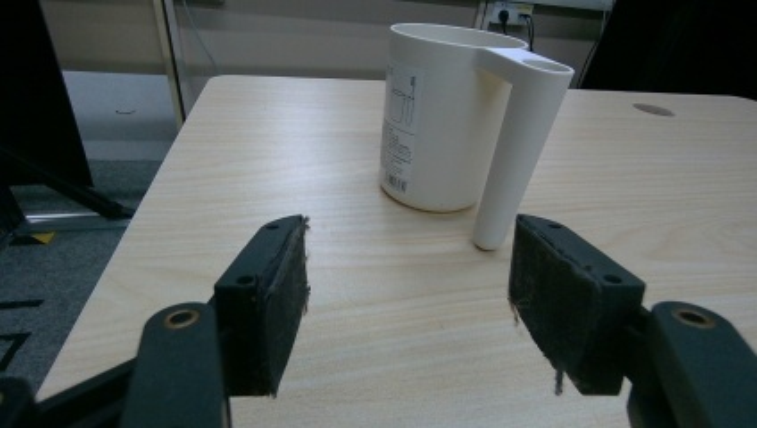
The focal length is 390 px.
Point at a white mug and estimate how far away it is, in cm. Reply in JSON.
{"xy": [474, 90], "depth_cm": 19.3}
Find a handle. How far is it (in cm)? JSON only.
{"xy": [538, 75], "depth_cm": 15.6}
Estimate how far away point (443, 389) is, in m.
0.14
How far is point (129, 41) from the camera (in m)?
1.41
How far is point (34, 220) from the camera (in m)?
1.13
